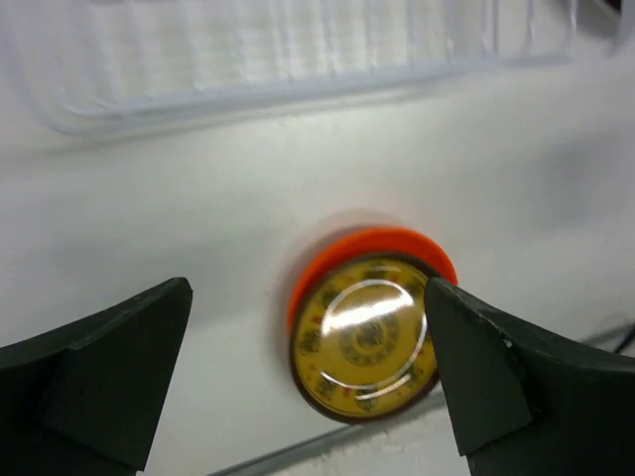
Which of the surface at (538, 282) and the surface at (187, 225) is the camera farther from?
the surface at (538, 282)

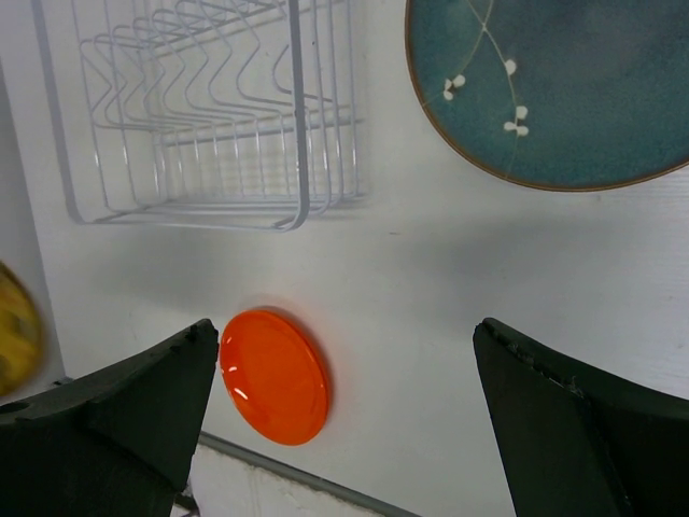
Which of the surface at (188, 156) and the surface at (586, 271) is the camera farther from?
the surface at (188, 156)

